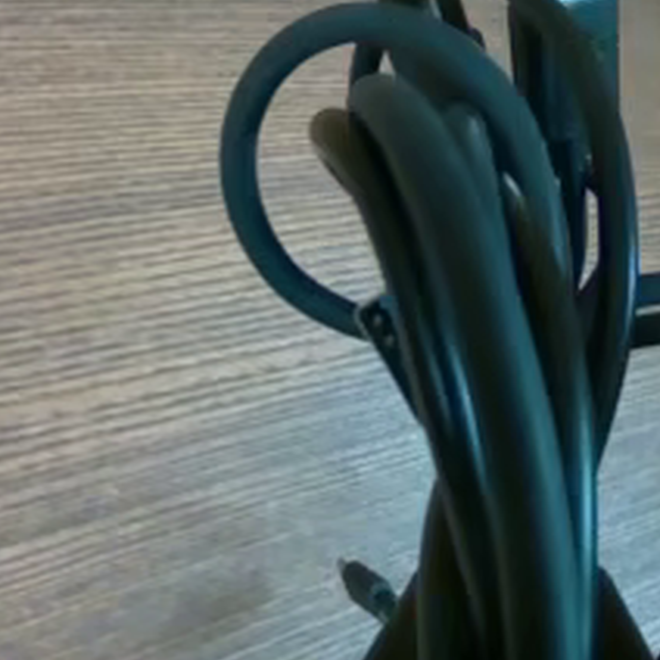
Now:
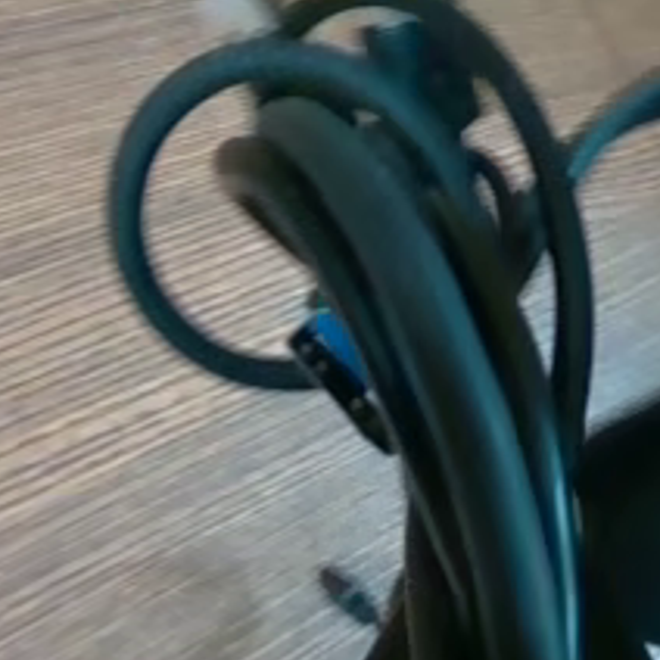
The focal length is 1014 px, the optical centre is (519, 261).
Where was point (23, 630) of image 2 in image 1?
[128, 547]
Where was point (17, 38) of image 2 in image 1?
out of view
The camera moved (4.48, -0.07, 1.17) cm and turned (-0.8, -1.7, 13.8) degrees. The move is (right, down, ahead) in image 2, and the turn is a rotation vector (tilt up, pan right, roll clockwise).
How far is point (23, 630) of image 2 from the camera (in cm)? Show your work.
Same point in image 1: (128, 547)
Lens distortion: small
With the camera's turn undone = (128, 547) rotated by (0.8, 1.7, -13.8) degrees = (240, 609)
Disparity in x = 240 - 23 = 217 px
Pixels from centre = 240 - 519 = -279 px
Depth = (focal length · move right - pixels from centre · move ahead) / disparity = (1014 · 4.48 - (-279) · 1.17) / 217 = (4542.72 - (-326.43)) / 217 = 4869.15 / 217 = 22.4 cm
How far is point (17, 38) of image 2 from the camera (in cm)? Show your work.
Same point in image 1: out of view, so can't triangulate
Estimated depth ≈ 26.5 cm
